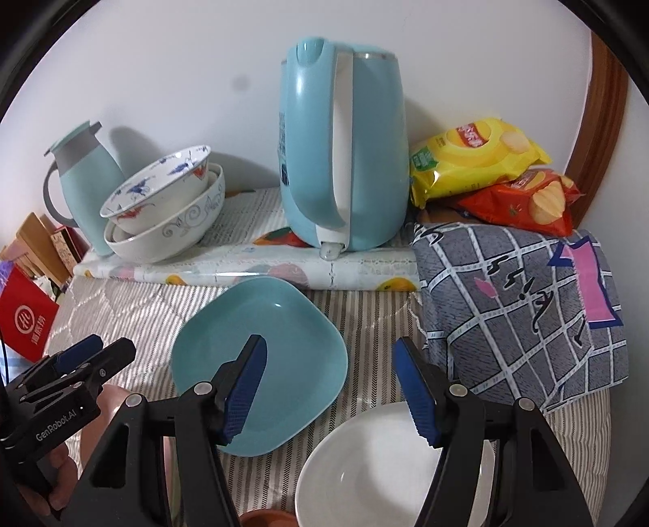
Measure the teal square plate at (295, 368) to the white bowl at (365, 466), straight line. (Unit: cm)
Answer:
approx. 9.8 cm
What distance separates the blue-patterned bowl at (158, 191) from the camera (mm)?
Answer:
approx. 204 mm
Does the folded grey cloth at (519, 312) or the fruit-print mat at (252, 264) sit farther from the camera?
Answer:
the fruit-print mat
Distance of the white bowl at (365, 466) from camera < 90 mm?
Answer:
no
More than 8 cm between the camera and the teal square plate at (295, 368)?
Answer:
yes
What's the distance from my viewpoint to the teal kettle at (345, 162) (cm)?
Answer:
approx. 18.3 cm
